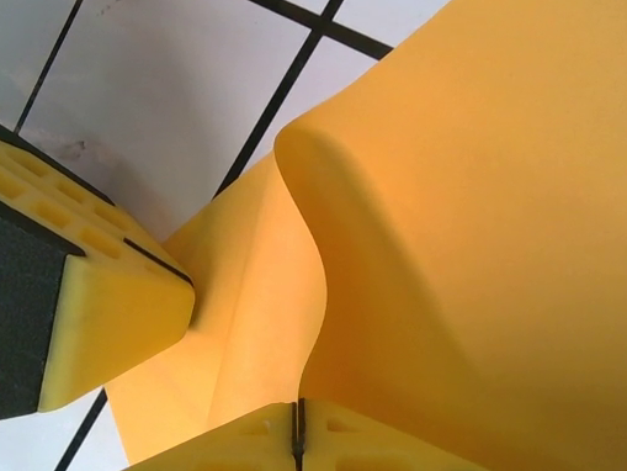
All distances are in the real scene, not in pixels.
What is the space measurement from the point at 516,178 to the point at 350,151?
3.6cm

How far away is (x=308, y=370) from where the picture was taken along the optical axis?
106 millimetres

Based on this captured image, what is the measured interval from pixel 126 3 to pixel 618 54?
5.59 inches

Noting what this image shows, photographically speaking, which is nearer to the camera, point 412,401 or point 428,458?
point 428,458

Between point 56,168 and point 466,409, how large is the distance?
0.384 feet

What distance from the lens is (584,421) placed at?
0.085 metres

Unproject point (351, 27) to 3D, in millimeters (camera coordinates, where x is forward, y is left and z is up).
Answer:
(119, -9, 50)

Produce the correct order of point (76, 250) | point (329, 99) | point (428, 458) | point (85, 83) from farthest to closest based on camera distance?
1. point (85, 83)
2. point (329, 99)
3. point (76, 250)
4. point (428, 458)

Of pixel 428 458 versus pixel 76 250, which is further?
pixel 76 250

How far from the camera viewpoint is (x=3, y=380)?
3.60 inches

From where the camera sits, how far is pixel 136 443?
0.131m

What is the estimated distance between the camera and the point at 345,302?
106mm

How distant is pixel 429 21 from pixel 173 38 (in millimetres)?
78

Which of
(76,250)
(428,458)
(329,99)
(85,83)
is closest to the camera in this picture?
(428,458)

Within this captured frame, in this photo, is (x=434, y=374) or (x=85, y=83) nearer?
(x=434, y=374)

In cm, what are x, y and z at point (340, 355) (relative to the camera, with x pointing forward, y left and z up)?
(10.4, -0.6, -2.6)

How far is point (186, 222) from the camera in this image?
134 mm

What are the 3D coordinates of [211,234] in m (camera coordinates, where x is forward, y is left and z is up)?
(0.129, 0.027, 0.000)

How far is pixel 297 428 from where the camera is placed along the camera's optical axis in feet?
0.253

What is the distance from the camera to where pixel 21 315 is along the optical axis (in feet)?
0.293

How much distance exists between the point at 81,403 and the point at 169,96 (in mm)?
96

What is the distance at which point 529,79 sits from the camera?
99 mm

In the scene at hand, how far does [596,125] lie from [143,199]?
0.376 feet
